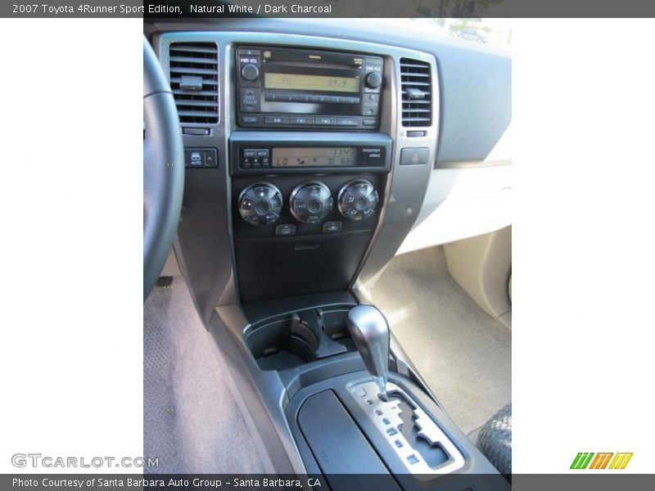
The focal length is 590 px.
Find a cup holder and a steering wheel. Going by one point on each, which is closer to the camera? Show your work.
Cup holder: at (299, 338), depth ~ 92.3 cm
Steering wheel: at (158, 168), depth ~ 58.3 cm
Comparison: 58.3 < 92.3
Answer: steering wheel
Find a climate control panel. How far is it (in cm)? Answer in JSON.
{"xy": [306, 204], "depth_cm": 81.0}
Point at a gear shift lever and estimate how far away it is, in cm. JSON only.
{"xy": [372, 341], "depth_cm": 78.5}
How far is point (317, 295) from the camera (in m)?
0.974
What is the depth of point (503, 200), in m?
1.125
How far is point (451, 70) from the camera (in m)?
0.862
